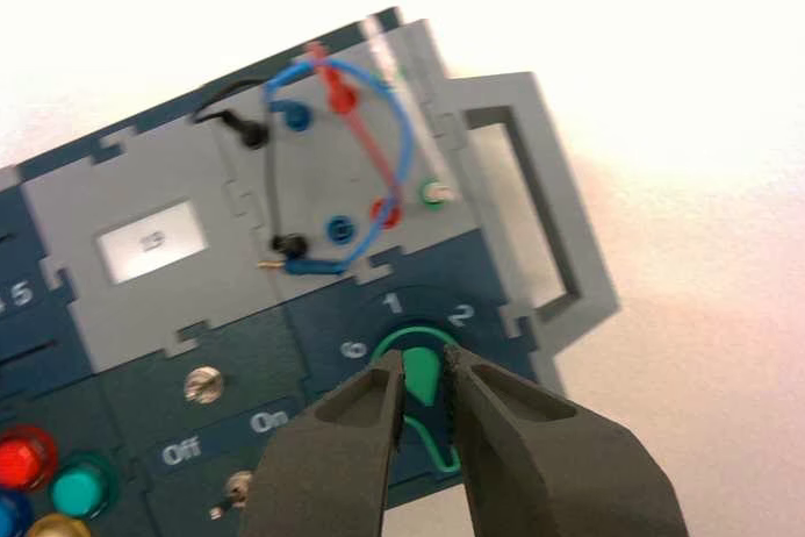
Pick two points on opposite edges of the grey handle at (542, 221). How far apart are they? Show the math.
True size ≈ 12.3 cm
Edges: (488, 77), (584, 333)
Size in pixels = √((584 − 488)² + (333 − 77)²) = 273 px
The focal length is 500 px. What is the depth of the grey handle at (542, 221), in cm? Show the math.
Depth = focal length × true size / size in pixels = 500 × 12.3 / 273 = 22.5 cm
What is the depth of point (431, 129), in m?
0.223
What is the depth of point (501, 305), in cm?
22.5
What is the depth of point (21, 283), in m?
0.235
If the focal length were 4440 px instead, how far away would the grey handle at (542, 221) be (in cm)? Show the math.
Depth = focal length × true size / size in pixels = 4440 × 12.3 / 273 = 200.0 cm
